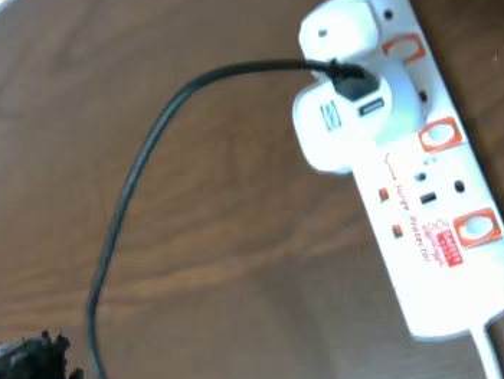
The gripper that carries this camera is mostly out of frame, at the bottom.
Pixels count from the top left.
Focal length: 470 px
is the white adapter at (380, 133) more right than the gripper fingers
Yes
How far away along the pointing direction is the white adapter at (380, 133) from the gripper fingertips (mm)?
165 millimetres forward.
